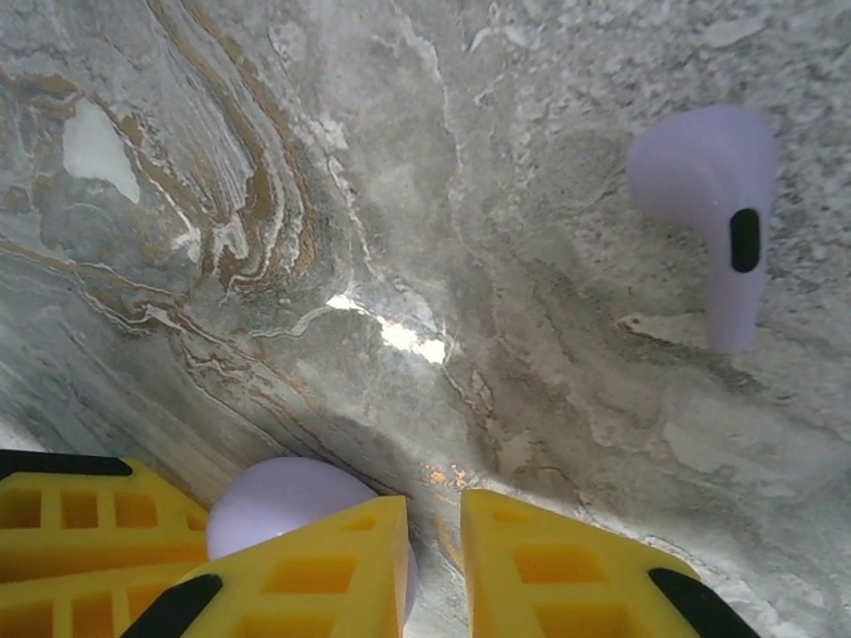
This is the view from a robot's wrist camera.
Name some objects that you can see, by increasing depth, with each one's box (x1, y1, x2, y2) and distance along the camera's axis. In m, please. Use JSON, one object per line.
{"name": "purple wireless earbud", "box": [626, 105, 779, 354], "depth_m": 0.059}
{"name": "purple rounded object", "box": [206, 457, 418, 615], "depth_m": 0.102}

